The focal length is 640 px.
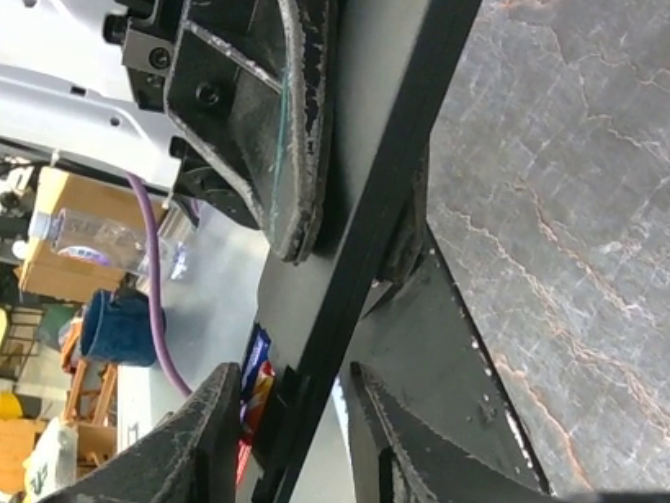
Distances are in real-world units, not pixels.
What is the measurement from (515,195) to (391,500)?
310 millimetres

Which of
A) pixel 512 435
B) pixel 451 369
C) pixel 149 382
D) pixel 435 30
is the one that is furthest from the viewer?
pixel 149 382

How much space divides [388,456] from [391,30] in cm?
6.7

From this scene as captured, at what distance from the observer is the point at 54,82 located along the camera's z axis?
1.165ft

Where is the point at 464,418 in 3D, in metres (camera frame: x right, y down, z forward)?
(0.071, 0.092, 0.348)

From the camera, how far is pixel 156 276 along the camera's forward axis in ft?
1.319

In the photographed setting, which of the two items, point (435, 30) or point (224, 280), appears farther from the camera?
point (224, 280)

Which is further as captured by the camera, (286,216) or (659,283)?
(659,283)

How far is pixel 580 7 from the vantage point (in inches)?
14.37

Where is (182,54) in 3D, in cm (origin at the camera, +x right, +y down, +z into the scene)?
(-3.9, -5.0, 16.4)

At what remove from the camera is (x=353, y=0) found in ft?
0.395

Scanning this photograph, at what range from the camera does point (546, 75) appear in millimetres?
372

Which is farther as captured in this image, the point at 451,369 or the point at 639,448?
the point at 451,369

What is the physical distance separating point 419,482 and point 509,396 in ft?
0.879

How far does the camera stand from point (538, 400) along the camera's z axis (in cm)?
31.3

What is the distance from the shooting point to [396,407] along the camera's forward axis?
0.357 ft

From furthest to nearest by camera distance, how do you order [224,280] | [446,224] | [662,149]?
[224,280] > [446,224] > [662,149]

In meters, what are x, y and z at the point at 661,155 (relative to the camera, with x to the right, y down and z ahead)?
(0.147, -0.043, 0.298)

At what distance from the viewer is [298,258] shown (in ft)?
0.372

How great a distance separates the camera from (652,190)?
29.6 cm

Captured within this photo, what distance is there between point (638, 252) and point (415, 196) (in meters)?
0.214

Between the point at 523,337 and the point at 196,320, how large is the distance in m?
0.461

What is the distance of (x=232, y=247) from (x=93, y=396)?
10.261 ft
